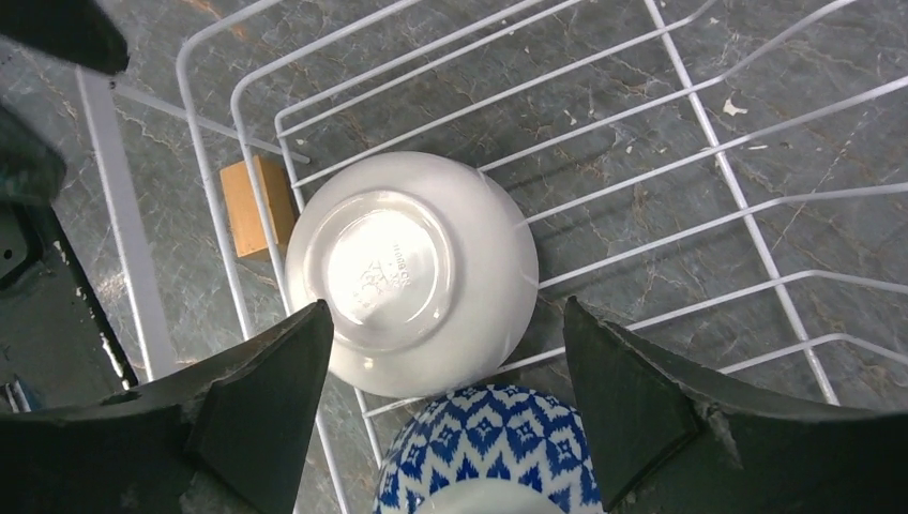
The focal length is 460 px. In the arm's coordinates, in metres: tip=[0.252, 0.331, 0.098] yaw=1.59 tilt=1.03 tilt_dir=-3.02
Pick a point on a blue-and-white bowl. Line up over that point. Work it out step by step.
Blue-and-white bowl: at (494, 455)
Where the gripper would land: (453, 311)
Offset right in the picture ≈ 0.012 m
Offset up in the picture ≈ -0.052 m
Picture right, in the arm's axes = (cos(yaw), sin(yaw)) = (cos(1.59), sin(1.59)) = (-0.019, 1.000)
Picture up, in the arm's axes = (-sin(yaw), cos(yaw)) = (-1.000, -0.019)
Move = offset right · picture right + offset up · picture up = 0.012 · (-0.019, 1.000) + (-0.052) · (-1.000, -0.019) = (0.052, 0.013) m
New position = tip + move = (0.252, 0.331) + (0.052, 0.013) = (0.304, 0.344) m
Distance to move = √(0.052² + 0.013²) = 0.054 m
Lined up before the move (within 0.02 m)? 0.054 ≥ 0.02, so no
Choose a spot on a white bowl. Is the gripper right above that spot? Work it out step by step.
White bowl: at (412, 284)
Where the gripper would land: (453, 311)
Offset right in the picture ≈ -0.015 m
Offset up in the picture ≈ 0.009 m
Picture right, in the arm's axes = (cos(yaw), sin(yaw)) = (cos(1.59), sin(1.59)) = (-0.019, 1.000)
Picture up, in the arm's axes = (-sin(yaw), cos(yaw)) = (-1.000, -0.019)
Move = offset right · picture right + offset up · picture up = -0.015 · (-0.019, 1.000) + 0.009 · (-1.000, -0.019) = (-0.009, -0.015) m
New position = tip + move = (0.252, 0.331) + (-0.009, -0.015) = (0.243, 0.316) m
Distance to move = √((-0.009)² + (-0.015)²) = 0.017 m
Lined up (within 0.02 m)? 0.017 < 0.02, so yes
